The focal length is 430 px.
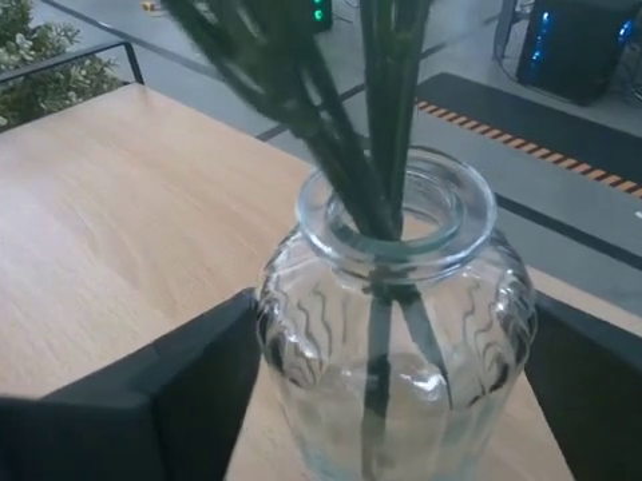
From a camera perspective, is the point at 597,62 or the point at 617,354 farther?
the point at 597,62

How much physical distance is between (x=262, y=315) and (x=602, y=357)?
0.214 ft

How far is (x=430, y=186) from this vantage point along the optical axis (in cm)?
9.3

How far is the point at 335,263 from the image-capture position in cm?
8.6

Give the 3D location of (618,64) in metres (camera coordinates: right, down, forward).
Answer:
(1.715, -1.015, 2.362)

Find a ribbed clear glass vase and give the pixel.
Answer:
(393, 267)

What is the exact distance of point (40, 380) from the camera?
162 millimetres

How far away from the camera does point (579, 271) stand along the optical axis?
4.807 ft

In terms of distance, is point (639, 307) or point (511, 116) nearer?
point (639, 307)

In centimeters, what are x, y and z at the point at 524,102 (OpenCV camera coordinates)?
(112.6, -76.4, 231.1)

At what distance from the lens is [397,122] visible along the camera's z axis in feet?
0.251

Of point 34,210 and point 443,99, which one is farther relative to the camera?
point 443,99

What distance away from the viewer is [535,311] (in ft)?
0.297

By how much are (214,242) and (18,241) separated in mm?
96

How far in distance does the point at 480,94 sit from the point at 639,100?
88.8cm

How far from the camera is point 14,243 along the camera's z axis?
0.215 metres

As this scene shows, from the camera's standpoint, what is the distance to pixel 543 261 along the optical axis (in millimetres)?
1505

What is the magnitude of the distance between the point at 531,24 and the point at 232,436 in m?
2.824
